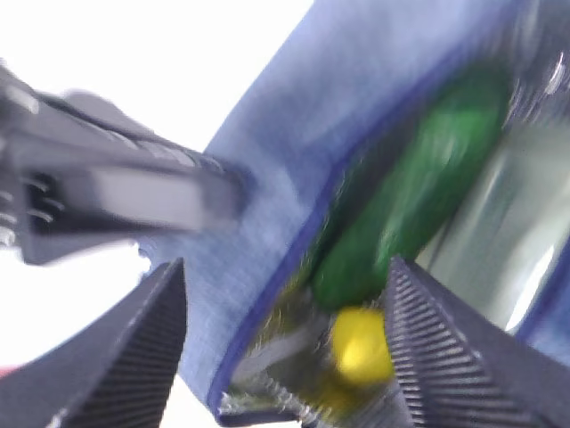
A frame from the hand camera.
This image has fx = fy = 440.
- I want to know how far the point at (443, 390) is from the camera. Answer in inches.
- 3.3 inches
- So how far away from us is the point at (451, 377) in this picture (inches)?
- 3.1 inches
- closest to cam between the point at (150, 348) and the point at (109, 391)?
- the point at (109, 391)
- Work out how far the point at (44, 368) is from the camera's viewpoint. Answer in inches.
- 2.8 inches
- Can you see whether the point at (25, 383) or the point at (153, 336) is farther from the camera?
- the point at (153, 336)
- Roughly how far is the point at (25, 383) from the point at (451, 377) in the actual scene (inches)?
- 2.8 inches
- Distance of the point at (44, 368) relative to the point at (150, 348) (inches)?
- 1.0 inches
- How much is the distance from the point at (109, 391) to the point at (443, 390) (inches)?
- 2.4 inches
